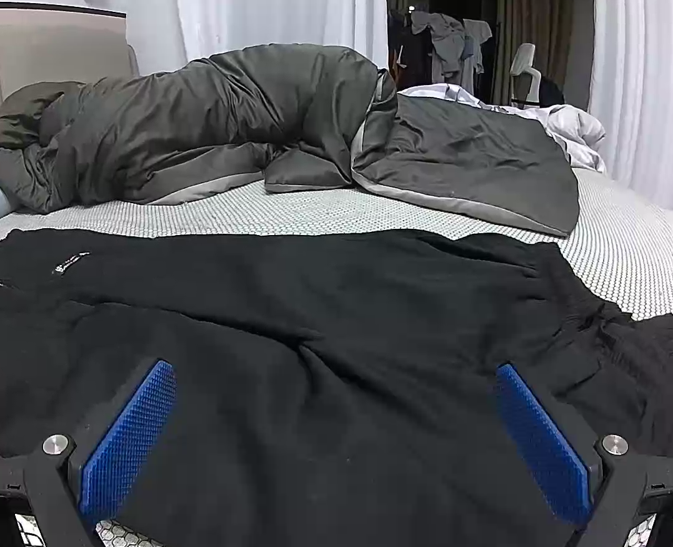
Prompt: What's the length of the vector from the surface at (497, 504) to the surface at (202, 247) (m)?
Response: about 0.446 m

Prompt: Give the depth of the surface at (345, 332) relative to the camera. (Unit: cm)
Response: about 32.8 cm

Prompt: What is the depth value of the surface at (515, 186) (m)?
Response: about 0.682 m

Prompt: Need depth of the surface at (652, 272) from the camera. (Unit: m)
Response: about 0.431 m

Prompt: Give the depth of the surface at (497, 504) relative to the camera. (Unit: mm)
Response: about 168 mm

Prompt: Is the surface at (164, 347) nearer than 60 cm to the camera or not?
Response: yes

